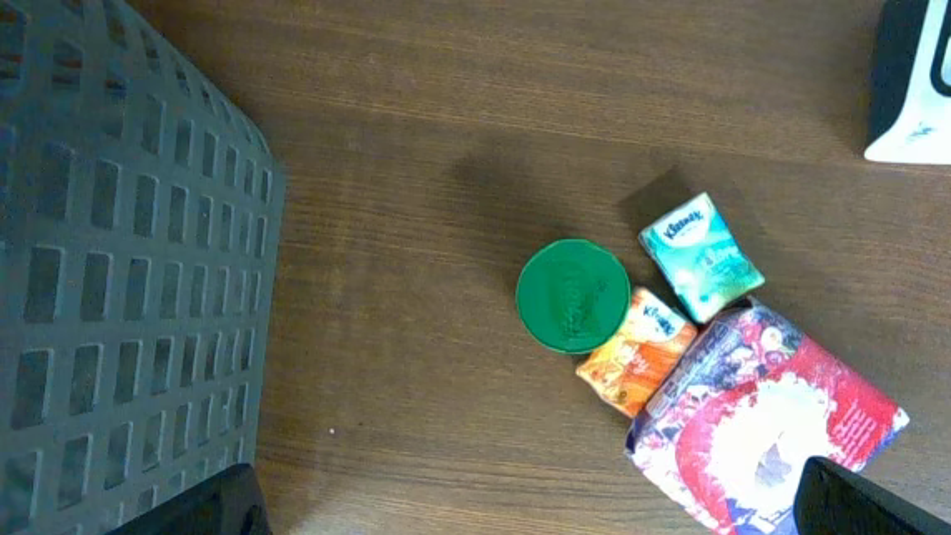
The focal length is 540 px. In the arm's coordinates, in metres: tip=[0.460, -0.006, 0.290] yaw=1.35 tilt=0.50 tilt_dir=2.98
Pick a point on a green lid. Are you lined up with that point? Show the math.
Green lid: pixel (574, 291)
Spot straight below the gripper: (545, 366)
Gap right in the picture ≈ 0.017 m
Gap up in the picture ≈ 0.049 m
Picture right, in the arm's axes = (cos(yaw), sin(yaw)) = (cos(1.35), sin(1.35)) = (0.219, 0.976)
Picture up, in the arm's axes = (-sin(yaw), cos(yaw)) = (-0.976, 0.219)
Move = gap right × picture right + gap up × picture up = 0.017 × (0.219, 0.976) + 0.049 × (-0.976, 0.219) = (-0.044, 0.027) m
New position = tip + move = (0.460, -0.006) + (-0.044, 0.027) = (0.416, 0.021) m
Distance to move = √((-0.044)² + 0.027²) = 0.052 m
Lined up (within 0.02 m)? 0.052 ≥ 0.02, so no
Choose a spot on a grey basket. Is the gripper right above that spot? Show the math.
Grey basket: pixel (142, 181)
Spot straight below the gripper: (545, 366)
Gap right in the picture ≈ -0.179 m
Gap up in the picture ≈ 0.092 m
Picture right, in the arm's axes = (cos(yaw), sin(yaw)) = (cos(1.35), sin(1.35)) = (0.219, 0.976)
Picture up, in the arm's axes = (-sin(yaw), cos(yaw)) = (-0.976, 0.219)
Move = gap right × picture right + gap up × picture up = -0.179 × (0.219, 0.976) + 0.092 × (-0.976, 0.219) = (-0.129, -0.155) m
New position = tip + move = (0.460, -0.006) + (-0.129, -0.155) = (0.331, -0.161) m
Distance to move = √((-0.129)² + (-0.155)²) = 0.202 m
Lined up (within 0.02 m)? 0.202 ≥ 0.02, so no
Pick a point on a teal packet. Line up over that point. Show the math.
Teal packet: pixel (689, 243)
Spot straight below the gripper: (545, 366)
Gap right in the picture ≈ 0.096 m
Gap up in the picture ≈ 0.085 m
Picture right, in the arm's axes = (cos(yaw), sin(yaw)) = (cos(1.35), sin(1.35)) = (0.219, 0.976)
Picture up, in the arm's axes = (-sin(yaw), cos(yaw)) = (-0.976, 0.219)
Move = gap right × picture right + gap up × picture up = 0.096 × (0.219, 0.976) + 0.085 × (-0.976, 0.219) = (-0.062, 0.112) m
New position = tip + move = (0.460, -0.006) + (-0.062, 0.112) = (0.398, 0.106) m
Distance to move = √((-0.062)² + 0.112²) = 0.128 m
Lined up before the move (within 0.02 m)? 0.128 ≥ 0.02, so no
